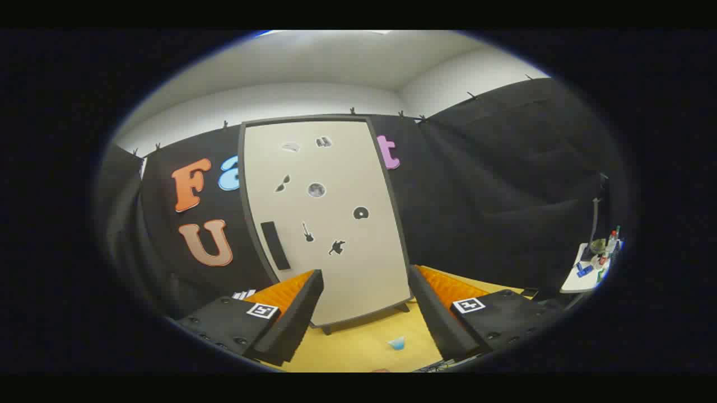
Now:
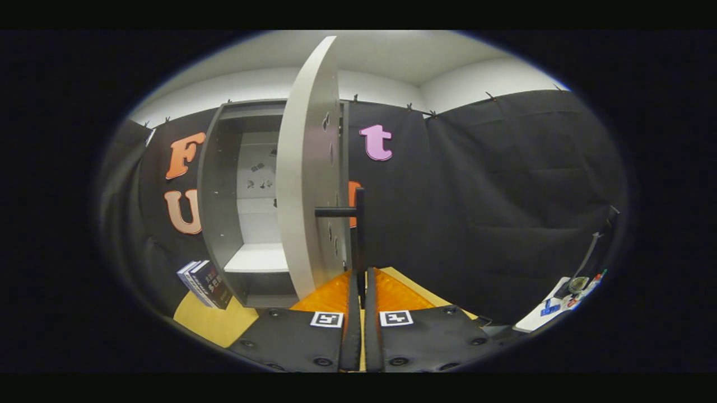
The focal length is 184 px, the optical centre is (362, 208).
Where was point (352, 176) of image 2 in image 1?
hidden
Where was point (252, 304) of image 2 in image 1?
hidden
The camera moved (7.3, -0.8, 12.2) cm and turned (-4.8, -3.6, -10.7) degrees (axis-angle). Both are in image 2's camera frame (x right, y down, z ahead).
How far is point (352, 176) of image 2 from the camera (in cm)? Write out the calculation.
In image 1: hidden, so can't triangulate
Depth by eye ≈ 86.5 cm
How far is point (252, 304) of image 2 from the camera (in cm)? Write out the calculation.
In image 1: hidden, so can't triangulate
Depth by eye ≈ 49.9 cm
